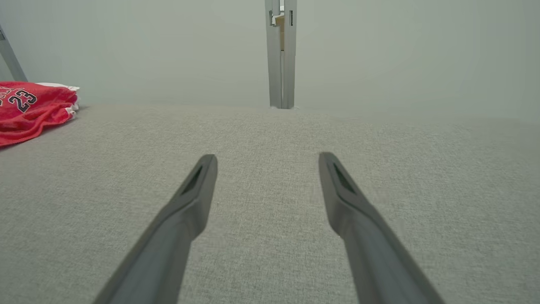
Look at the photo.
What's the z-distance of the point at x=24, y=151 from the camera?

0.356 m

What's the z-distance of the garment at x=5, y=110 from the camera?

0.381 m

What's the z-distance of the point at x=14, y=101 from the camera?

0.393 m

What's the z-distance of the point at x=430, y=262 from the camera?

0.202 m

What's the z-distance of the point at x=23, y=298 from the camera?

0.186 m

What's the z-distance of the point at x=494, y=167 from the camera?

0.295 m

